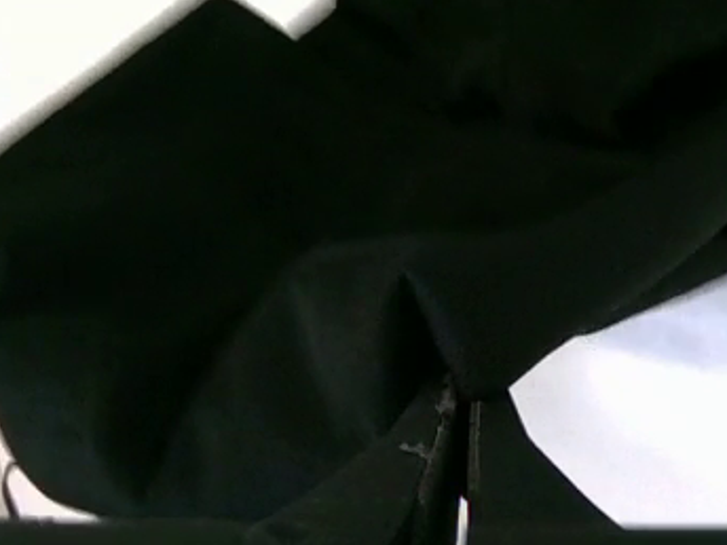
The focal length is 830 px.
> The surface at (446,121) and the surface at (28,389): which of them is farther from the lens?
the surface at (446,121)
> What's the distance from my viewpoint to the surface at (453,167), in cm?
29.1 centimeters
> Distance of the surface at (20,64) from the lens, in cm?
60.5 centimeters
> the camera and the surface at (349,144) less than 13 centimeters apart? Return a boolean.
false
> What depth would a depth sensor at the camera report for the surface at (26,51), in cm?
59.1 centimeters
